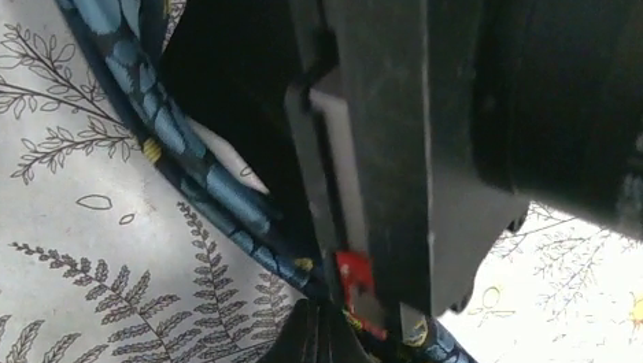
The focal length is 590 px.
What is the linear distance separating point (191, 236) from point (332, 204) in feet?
0.30

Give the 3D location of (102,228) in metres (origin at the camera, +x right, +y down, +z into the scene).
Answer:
(-0.059, 0.013, 0.158)

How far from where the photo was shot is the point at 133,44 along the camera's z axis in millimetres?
102

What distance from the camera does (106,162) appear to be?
15.8cm

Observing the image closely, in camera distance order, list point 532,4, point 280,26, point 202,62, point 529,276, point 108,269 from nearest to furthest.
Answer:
point 532,4 → point 280,26 → point 202,62 → point 108,269 → point 529,276

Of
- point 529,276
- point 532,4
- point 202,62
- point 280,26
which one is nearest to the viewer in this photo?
point 532,4

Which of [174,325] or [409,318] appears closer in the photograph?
[409,318]

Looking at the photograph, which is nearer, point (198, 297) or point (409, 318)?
point (409, 318)

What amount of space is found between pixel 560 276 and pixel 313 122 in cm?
18.9

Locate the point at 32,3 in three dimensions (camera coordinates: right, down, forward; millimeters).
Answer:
(-71, -44, 150)

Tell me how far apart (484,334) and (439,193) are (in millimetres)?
165

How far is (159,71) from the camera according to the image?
13.6 centimetres

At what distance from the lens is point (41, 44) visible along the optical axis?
151 mm

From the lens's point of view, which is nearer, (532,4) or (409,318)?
(532,4)

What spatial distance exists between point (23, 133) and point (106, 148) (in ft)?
0.07

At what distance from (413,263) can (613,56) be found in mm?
36

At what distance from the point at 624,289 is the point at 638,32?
0.23 meters

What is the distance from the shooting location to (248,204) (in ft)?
0.43

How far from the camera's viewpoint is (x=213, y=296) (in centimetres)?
17.2

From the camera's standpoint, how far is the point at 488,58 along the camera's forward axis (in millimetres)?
64

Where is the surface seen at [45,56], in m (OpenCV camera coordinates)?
(-0.069, -0.031, 0.152)

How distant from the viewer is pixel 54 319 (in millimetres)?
153

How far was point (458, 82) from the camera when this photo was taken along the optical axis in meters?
0.06
